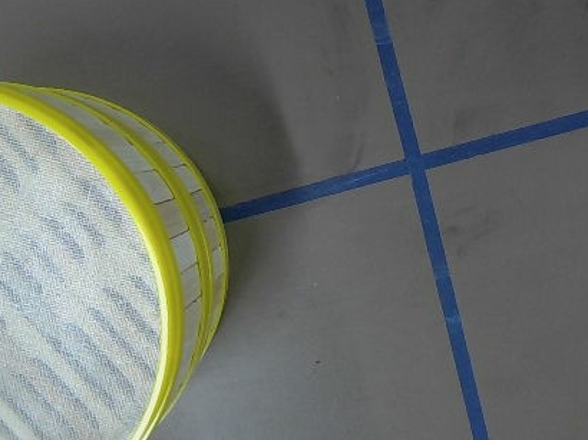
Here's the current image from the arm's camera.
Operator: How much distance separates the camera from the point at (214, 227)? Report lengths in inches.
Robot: Roughly 15.8in
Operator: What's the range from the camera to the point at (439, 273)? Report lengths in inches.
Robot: Roughly 16.4in
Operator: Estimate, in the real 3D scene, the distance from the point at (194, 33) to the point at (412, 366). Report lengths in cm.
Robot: Roughly 25.0cm
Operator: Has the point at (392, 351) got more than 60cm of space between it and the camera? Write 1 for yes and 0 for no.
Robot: 0
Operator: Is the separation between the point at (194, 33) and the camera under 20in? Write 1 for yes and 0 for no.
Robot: 1
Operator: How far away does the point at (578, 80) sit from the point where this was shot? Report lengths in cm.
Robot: Roughly 39.2cm
